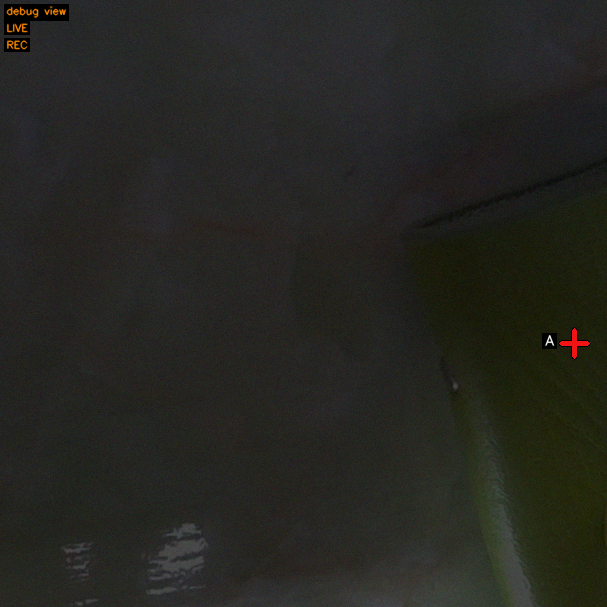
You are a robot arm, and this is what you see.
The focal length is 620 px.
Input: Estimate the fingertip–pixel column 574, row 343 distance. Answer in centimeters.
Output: 4.4
